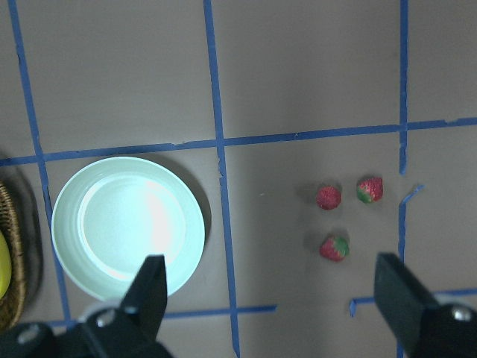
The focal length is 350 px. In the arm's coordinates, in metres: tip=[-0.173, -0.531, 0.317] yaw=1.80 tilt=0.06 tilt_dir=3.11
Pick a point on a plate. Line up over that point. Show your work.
Plate: pixel (124, 209)
Spot straight below the gripper: (254, 172)
Error right in the image ≈ -0.173 m
Error up in the image ≈ -0.047 m
Image right, in the arm's axes = (cos(yaw), sin(yaw)) = (cos(1.80), sin(1.80)) = (-0.227, 0.974)
Image up, in the arm's axes = (-sin(yaw), cos(yaw)) = (-0.974, -0.227)
Move = error right · image right + error up · image up = -0.173 · (-0.227, 0.974) + (-0.047) · (-0.974, -0.227) = (0.085, -0.158) m
Target = tip + move = (-0.173, -0.531) + (0.085, -0.158) = (-0.088, -0.689) m
Length of the move = √(0.085² + (-0.158)²) = 0.179 m
Lined up before the move (within 0.02 m)? 0.179 ≥ 0.02, so no
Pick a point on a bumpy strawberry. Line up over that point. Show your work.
Bumpy strawberry: pixel (370, 188)
Spot straight below the gripper: (254, 172)
Error right in the image ≈ 0.145 m
Error up in the image ≈ -0.018 m
Image right, in the arm's axes = (cos(yaw), sin(yaw)) = (cos(1.80), sin(1.80)) = (-0.227, 0.974)
Image up, in the arm's axes = (-sin(yaw), cos(yaw)) = (-0.974, -0.227)
Move = error right · image right + error up · image up = 0.145 · (-0.227, 0.974) + (-0.018) · (-0.974, -0.227) = (-0.015, 0.145) m
Target = tip + move = (-0.173, -0.531) + (-0.015, 0.145) = (-0.188, -0.386) m
Length of the move = √((-0.015)² + 0.145²) = 0.146 m
Lined up before the move (within 0.02 m)? 0.146 ≥ 0.02, so no
